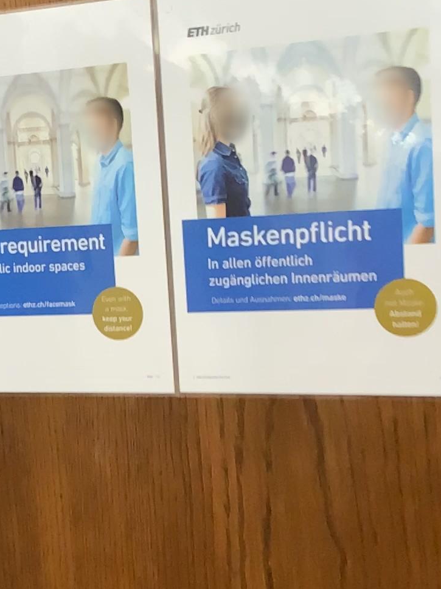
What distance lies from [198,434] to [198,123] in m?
0.23

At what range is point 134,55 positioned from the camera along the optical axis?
72 centimetres

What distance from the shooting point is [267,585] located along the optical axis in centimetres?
73

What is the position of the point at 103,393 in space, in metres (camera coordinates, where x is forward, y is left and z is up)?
(0.76, 0.09, -0.08)

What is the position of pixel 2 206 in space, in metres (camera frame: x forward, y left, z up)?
(0.76, 0.17, 0.07)

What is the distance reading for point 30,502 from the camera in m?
0.79

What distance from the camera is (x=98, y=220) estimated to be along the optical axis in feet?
2.42

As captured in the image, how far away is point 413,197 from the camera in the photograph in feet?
2.20

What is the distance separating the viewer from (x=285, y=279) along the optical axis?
2.32 ft

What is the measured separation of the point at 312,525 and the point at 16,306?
11.2 inches

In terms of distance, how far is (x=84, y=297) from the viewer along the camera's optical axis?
75cm

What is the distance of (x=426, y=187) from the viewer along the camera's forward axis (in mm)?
666

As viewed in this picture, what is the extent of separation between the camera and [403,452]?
702 mm

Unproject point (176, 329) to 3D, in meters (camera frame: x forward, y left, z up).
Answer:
(0.74, 0.03, -0.03)
